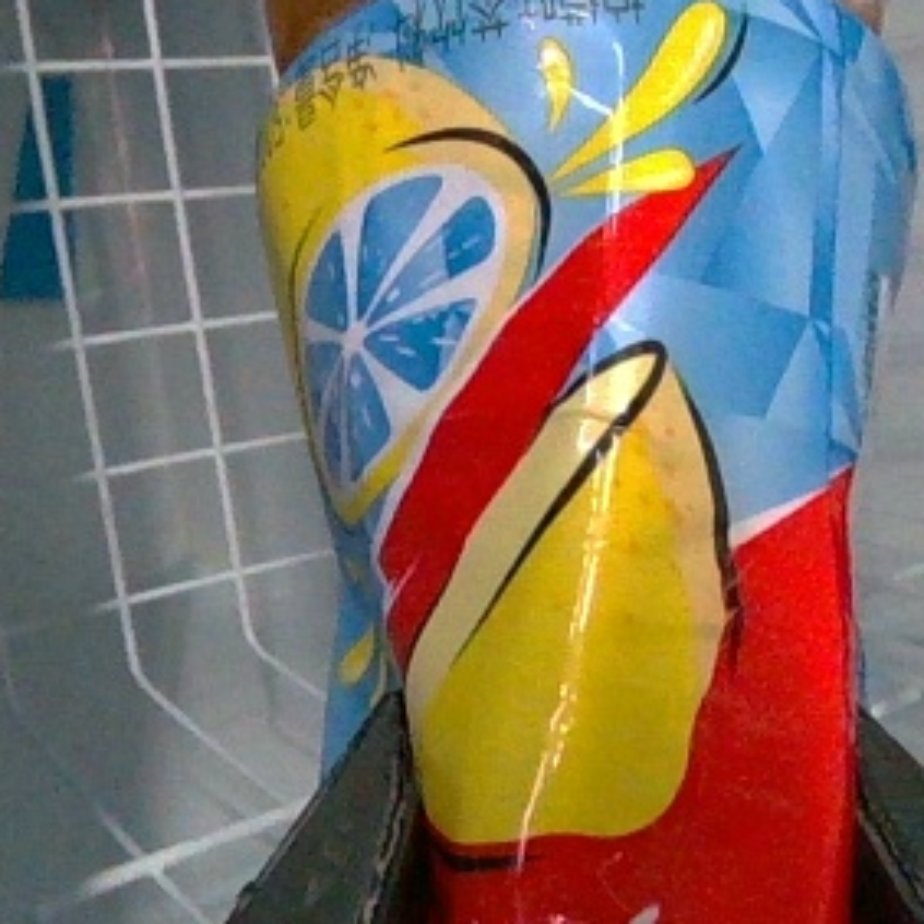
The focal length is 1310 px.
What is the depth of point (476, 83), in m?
0.09
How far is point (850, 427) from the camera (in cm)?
8.5
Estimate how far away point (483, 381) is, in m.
0.08
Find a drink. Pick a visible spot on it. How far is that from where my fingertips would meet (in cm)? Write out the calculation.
Where the fingertips would meet: pixel (607, 745), depth: about 10.0 cm
Drink: pixel (588, 142), depth: about 8.4 cm
Forward = object depth - fingertip depth = 8.4 - 10.0 = -1.6 cm
Right of the fingertips: about -0.3 cm
Down from the fingertips: about -4.3 cm
Distance = sqrt(forward^2 + right^2 + down^2) = sqrt((-1.6)^2 + (-0.3)^2 + (-4.3)^2) = 4.6 cm
